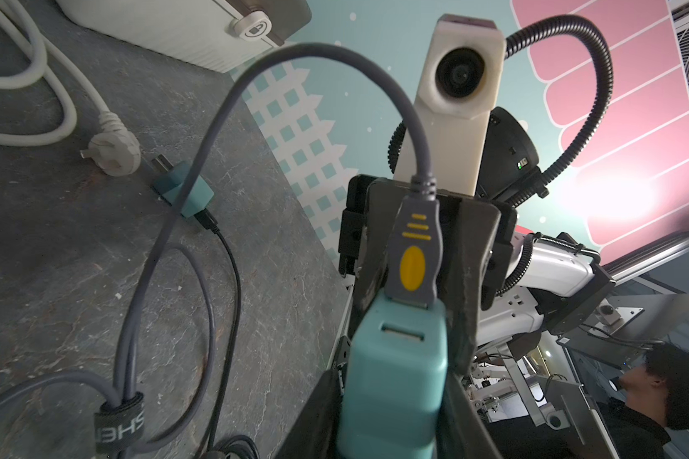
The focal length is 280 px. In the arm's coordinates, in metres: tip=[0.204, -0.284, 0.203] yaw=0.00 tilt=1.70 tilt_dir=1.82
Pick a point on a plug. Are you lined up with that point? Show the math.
Plug: pixel (113, 147)
Going straight down, the gripper lands at: (384, 387)
Offset right in the picture ~ -0.187 m
Offset up in the picture ~ 0.159 m
Picture right, in the arm's axes = (cos(yaw), sin(yaw)) = (cos(0.00), sin(0.00)) = (1.000, 0.000)
Picture up, in the arm's axes = (-sin(yaw), cos(yaw)) = (0.000, 1.000)
Move = offset right * picture right + offset up * picture up = -0.187 * (1.000, 0.000) + 0.159 * (0.000, 1.000) = (-0.187, 0.159) m
Target = tip + move = (0.204, -0.284) + (-0.187, 0.159) = (0.017, -0.125) m
Distance to move = sqrt((-0.187)**2 + 0.159**2) = 0.245 m
Lined up (within 0.02 m)? 0.245 >= 0.02, so no
